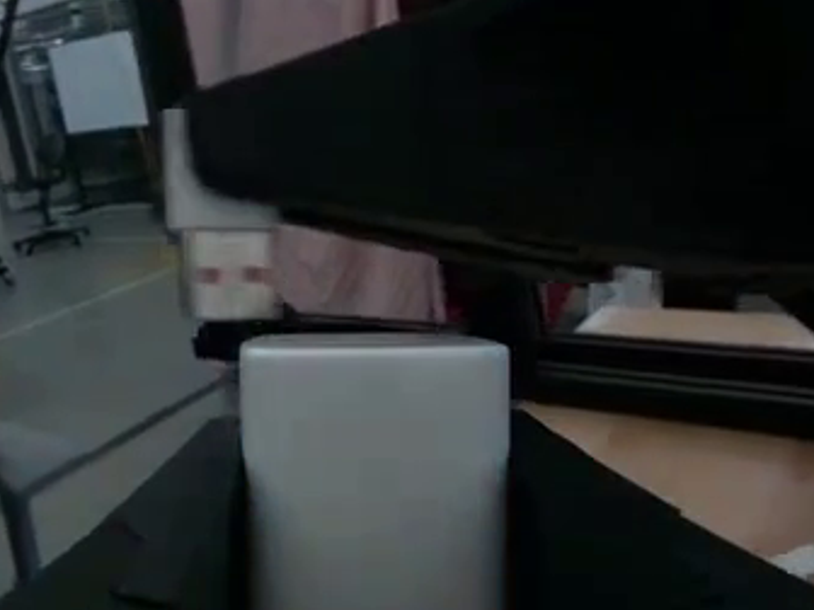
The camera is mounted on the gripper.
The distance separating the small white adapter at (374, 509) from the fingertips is 2.3cm.
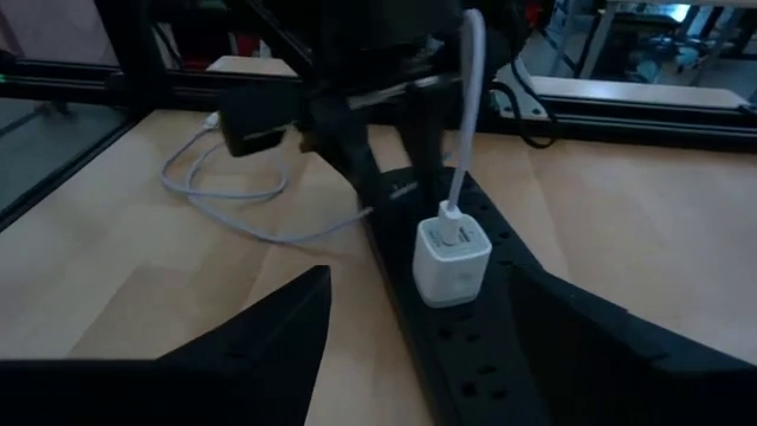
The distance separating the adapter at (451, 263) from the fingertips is 8.5cm.
